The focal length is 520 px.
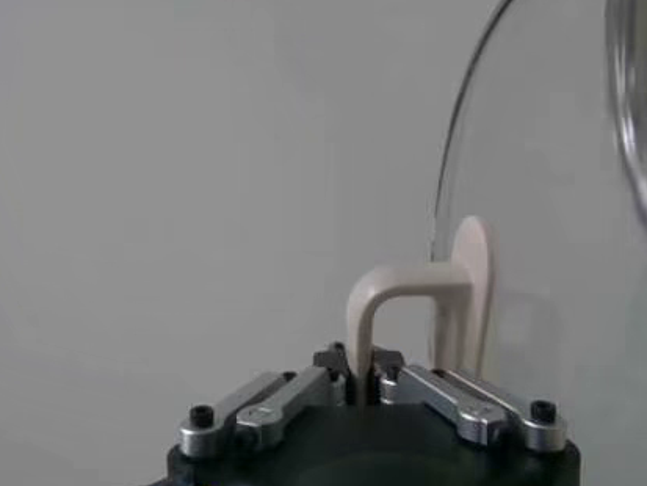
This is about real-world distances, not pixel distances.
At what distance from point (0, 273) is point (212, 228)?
12.30 inches

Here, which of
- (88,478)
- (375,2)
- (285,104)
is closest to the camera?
(375,2)

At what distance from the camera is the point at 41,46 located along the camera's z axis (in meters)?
0.601

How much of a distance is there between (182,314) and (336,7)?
0.398 metres

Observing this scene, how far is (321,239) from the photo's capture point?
1.931 ft

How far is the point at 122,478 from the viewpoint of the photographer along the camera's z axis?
719mm

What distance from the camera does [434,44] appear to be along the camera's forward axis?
0.523 metres

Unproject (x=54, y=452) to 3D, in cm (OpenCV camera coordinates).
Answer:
(-38.3, 29.7, 73.2)

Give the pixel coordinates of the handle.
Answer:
[412, 279]

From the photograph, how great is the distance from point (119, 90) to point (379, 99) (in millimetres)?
301

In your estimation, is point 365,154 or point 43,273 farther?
point 43,273

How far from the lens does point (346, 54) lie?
1.766ft

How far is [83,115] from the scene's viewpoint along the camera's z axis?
0.610 m

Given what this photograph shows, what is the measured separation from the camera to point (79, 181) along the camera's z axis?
63.0 centimetres

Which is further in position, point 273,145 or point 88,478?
point 88,478

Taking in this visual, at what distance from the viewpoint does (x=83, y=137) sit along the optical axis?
2.022 feet

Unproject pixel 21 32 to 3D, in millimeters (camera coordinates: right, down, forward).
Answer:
(-356, -248, 602)

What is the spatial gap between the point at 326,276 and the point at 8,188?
423mm
